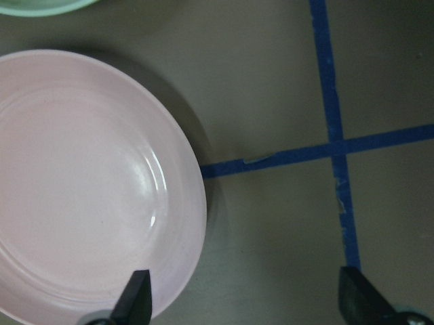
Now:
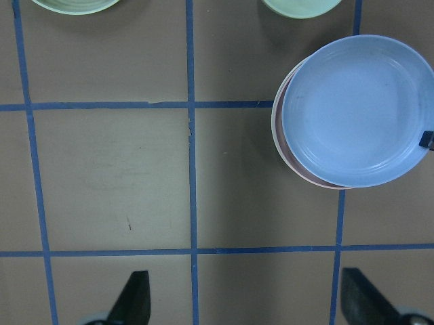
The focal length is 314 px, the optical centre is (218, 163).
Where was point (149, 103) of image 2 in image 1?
[246, 162]
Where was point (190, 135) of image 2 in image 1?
[343, 212]
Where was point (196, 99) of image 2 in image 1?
[346, 136]
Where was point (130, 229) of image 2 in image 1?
out of view
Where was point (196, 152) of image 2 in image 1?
[361, 245]
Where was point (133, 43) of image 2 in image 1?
[193, 45]
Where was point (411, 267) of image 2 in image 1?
out of view
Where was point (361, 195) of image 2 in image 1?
out of view
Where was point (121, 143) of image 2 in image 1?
[202, 251]
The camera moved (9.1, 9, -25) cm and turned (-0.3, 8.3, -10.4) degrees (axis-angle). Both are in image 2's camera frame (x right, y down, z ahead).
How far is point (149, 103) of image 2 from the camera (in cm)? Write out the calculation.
Match in image 1: (246, 162)
Lens distortion: small
Without the rotation = (246, 162) rotated by (0.3, -8.3, 10.4) degrees = (201, 161)
Shift in y = 161 - 103 = 58 px
Pixels from centre = 161 - 163 = -2 px
Depth = (focal length * move down - pixels from centre * move ahead) / shift = (314 * 9 - (-2) * (-25)) / 58 = (2826 - 50) / 58 = 2776 / 58 = 47.9 cm
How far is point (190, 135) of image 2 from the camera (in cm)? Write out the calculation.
Match in image 1: (343, 212)
Lens distortion: small
Without the rotation = (343, 212) rotated by (0.3, -8.3, 10.4) degrees = (283, 225)
Shift in x = 283 - 190 = 93 px
Pixels from centre = 283 - 218 = 65 px
Depth = (focal length * move right - pixels from centre * move ahead) / shift = (314 * 9.1 - 65 * (-25)) / 93 = (2857.4 - (-1625)) / 93 = 4482.4 / 93 = 48.2 cm
